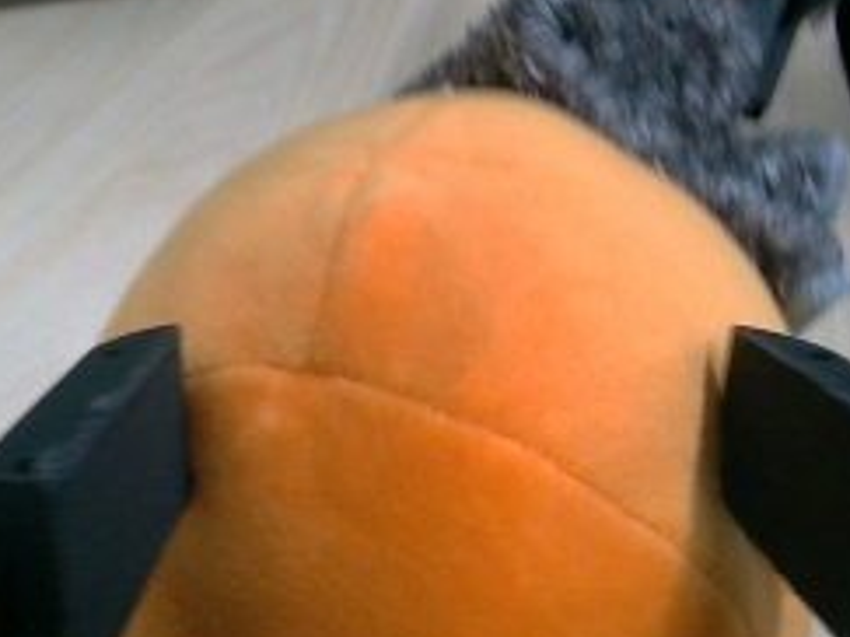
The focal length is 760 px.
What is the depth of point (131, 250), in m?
0.23
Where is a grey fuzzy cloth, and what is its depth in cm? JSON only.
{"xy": [645, 64], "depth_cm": 14.5}
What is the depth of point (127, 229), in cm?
23.1
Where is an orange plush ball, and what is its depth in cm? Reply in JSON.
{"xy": [463, 568], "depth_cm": 8.5}
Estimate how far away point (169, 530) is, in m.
0.09
